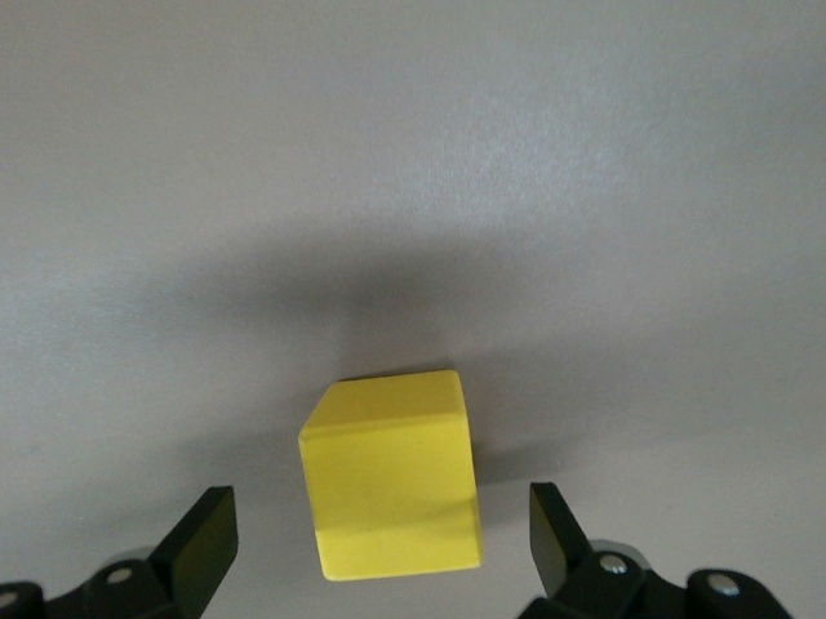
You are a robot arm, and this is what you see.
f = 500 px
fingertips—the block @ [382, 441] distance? approx 1in
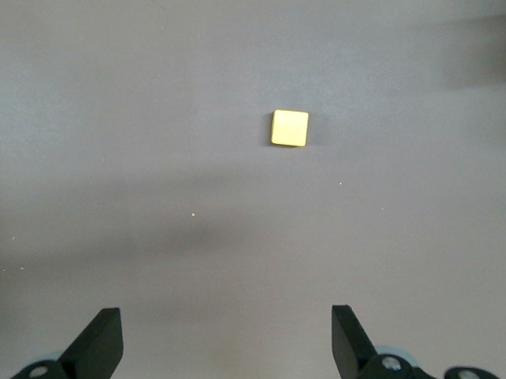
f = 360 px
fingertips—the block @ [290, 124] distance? approx 16in
